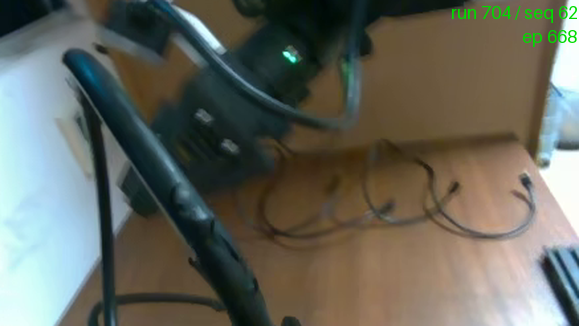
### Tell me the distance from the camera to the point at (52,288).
67.6 centimetres.

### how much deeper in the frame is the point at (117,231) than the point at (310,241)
13.7 centimetres.

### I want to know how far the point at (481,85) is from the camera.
84.6 centimetres.

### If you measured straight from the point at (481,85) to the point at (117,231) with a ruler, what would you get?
77.8 centimetres.

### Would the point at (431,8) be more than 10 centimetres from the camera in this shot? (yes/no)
Yes.

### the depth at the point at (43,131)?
70.1 centimetres.

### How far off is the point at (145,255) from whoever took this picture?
78.1 centimetres.

